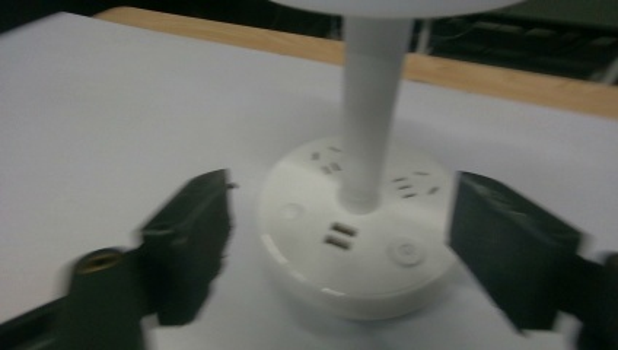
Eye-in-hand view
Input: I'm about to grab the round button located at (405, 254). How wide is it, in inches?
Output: 0.7 inches.
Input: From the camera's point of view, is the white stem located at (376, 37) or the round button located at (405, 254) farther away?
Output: The round button.
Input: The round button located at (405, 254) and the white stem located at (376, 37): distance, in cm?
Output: 9.9 centimeters.
